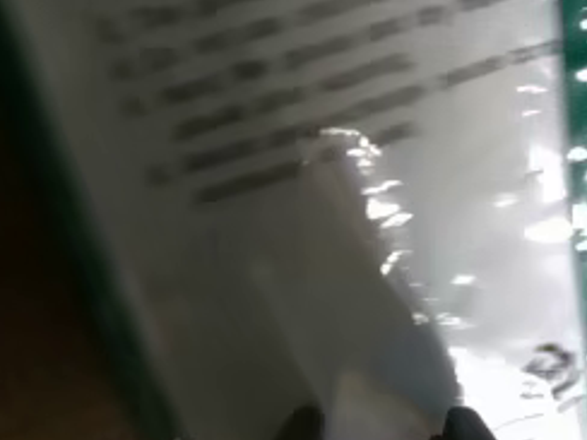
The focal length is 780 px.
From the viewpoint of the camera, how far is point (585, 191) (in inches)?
3.50

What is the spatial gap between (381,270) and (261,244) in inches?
0.56

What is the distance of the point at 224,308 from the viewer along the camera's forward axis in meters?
0.089

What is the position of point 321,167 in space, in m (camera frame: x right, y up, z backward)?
(0.003, 0.006, -0.083)

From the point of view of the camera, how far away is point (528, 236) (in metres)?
0.090

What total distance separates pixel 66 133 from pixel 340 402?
4.5 centimetres

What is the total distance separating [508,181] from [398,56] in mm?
20

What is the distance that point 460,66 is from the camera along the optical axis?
8.1cm

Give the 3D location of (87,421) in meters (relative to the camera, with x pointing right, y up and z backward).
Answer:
(-0.023, -0.023, -0.093)

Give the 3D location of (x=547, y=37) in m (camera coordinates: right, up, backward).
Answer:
(0.027, 0.020, -0.081)

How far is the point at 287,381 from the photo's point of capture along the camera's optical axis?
94 millimetres

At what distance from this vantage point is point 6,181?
8.0 centimetres

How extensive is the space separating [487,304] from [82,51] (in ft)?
0.174

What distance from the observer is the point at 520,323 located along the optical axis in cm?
9.4

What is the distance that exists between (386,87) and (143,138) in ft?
0.083

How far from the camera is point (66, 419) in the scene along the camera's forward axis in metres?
0.092

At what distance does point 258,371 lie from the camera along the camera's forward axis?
92 millimetres
